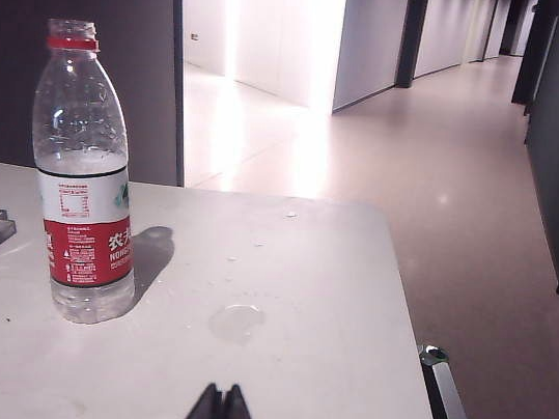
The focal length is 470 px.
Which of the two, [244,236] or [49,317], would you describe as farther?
[244,236]

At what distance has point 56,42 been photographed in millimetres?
313

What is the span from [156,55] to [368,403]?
2204 mm

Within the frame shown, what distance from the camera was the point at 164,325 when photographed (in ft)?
1.269

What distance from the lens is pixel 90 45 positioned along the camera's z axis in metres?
0.322

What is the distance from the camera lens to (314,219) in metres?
0.617

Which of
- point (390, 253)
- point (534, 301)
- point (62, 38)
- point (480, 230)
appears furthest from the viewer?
point (480, 230)

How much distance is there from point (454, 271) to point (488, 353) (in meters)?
0.575

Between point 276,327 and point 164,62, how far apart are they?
7.109 ft

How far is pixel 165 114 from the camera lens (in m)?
2.407

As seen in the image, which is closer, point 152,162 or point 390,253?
point 390,253

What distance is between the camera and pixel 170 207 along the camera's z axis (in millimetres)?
619

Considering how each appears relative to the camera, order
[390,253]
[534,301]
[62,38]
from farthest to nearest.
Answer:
1. [534,301]
2. [390,253]
3. [62,38]

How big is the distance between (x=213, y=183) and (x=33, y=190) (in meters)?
2.356

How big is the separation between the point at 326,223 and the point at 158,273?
0.236 meters

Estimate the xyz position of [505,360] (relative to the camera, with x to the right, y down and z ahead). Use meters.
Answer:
(0.766, 0.512, 1.608)

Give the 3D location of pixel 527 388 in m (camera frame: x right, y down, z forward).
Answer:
(0.775, 0.560, 1.482)

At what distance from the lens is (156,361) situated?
346 millimetres

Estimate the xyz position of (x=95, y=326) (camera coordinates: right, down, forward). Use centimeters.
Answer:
(-14.9, 9.5, 38.0)

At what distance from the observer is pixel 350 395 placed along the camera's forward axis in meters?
0.329

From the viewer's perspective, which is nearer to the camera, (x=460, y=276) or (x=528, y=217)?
(x=460, y=276)

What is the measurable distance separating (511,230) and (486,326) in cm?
105.0

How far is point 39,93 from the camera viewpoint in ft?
1.059
